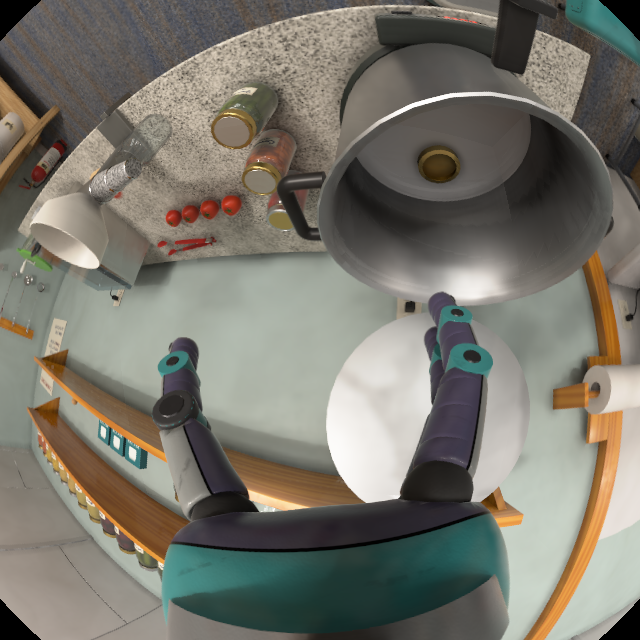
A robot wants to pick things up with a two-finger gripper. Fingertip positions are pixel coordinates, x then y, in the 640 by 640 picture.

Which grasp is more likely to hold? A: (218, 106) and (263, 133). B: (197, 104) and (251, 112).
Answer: A

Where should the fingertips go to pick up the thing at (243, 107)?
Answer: [[216, 106], [263, 135]]

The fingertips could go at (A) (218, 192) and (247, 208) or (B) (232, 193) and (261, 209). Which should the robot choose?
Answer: A

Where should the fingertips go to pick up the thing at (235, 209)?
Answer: [[220, 195], [245, 205]]

